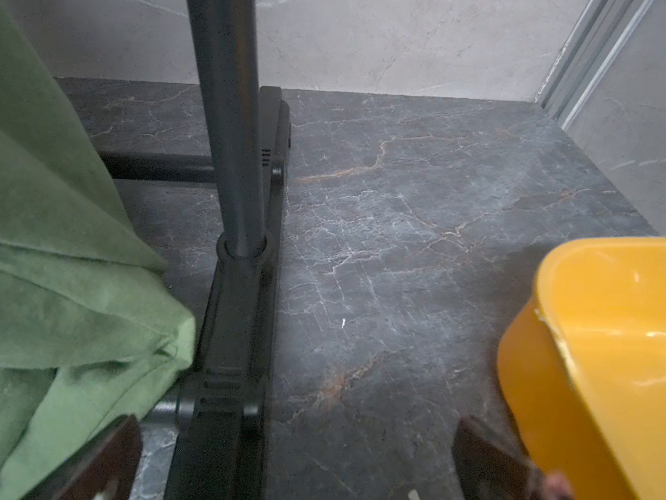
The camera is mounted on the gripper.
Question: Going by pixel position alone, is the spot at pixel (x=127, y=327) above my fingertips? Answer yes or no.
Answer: Yes.

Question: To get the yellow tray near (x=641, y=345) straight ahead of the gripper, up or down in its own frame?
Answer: Go down.

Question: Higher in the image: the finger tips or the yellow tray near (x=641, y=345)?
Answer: In the image, the yellow tray near (x=641, y=345) appears higher than the finger tips.

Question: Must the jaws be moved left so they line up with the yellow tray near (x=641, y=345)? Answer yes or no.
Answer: No

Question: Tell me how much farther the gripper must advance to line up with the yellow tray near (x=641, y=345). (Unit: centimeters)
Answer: Estimated 8.6 centimeters.

